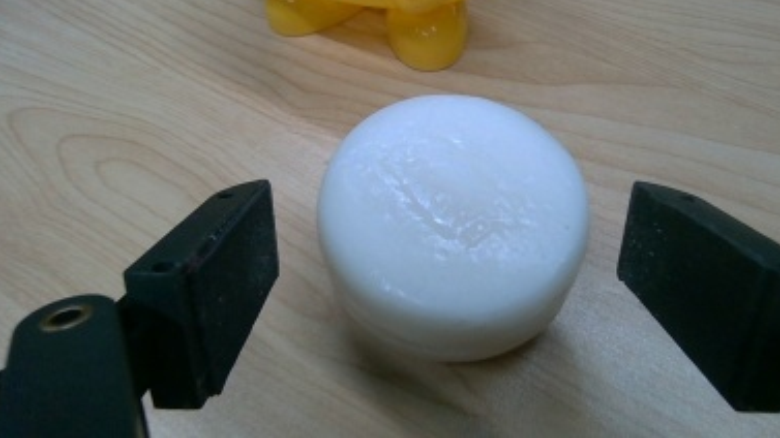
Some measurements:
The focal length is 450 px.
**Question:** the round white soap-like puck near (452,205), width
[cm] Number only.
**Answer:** 5.9

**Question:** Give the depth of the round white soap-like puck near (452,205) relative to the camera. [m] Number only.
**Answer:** 0.100

